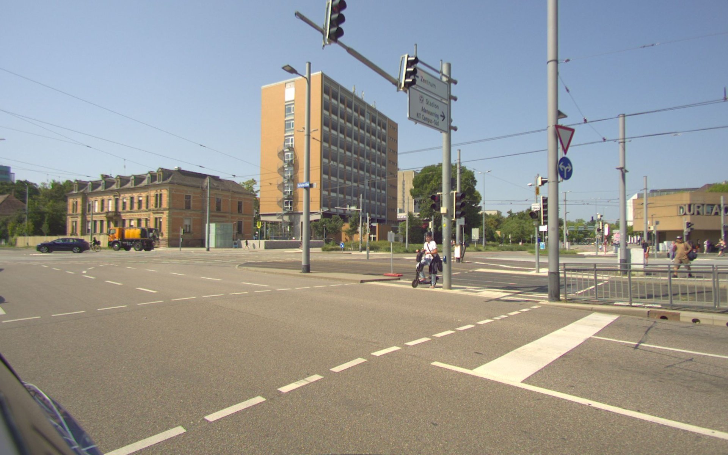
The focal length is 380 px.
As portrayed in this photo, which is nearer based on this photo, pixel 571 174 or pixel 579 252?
pixel 571 174

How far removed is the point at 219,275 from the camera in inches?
640

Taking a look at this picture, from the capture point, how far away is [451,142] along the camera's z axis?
11.9m

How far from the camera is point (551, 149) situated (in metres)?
9.60

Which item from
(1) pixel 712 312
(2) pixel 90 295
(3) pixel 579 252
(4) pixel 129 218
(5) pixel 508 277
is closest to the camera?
(1) pixel 712 312

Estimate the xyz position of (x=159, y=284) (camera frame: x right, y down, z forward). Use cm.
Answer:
(-633, 180, 1206)

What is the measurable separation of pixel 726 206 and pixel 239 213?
7768 centimetres

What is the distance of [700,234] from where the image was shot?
4990 cm

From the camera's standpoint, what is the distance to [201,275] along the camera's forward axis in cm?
1584

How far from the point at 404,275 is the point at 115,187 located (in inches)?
3042

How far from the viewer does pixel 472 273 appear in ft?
62.6

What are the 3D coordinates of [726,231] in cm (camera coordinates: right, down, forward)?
(4507, 64, 4635)

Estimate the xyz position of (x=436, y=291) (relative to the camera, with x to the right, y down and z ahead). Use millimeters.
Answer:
(2298, 1853, 11086)

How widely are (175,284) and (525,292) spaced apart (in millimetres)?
10920

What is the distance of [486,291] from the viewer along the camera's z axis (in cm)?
1145

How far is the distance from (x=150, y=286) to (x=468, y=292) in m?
9.44

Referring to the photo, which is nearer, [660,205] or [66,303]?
[66,303]

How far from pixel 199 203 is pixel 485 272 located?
63.3 m

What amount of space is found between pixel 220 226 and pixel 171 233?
9.33 metres

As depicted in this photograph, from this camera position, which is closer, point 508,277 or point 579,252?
point 508,277

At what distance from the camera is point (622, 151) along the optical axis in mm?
17400

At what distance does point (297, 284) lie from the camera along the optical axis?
12119 mm

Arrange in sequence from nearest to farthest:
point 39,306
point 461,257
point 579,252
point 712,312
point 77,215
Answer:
1. point 712,312
2. point 39,306
3. point 461,257
4. point 579,252
5. point 77,215
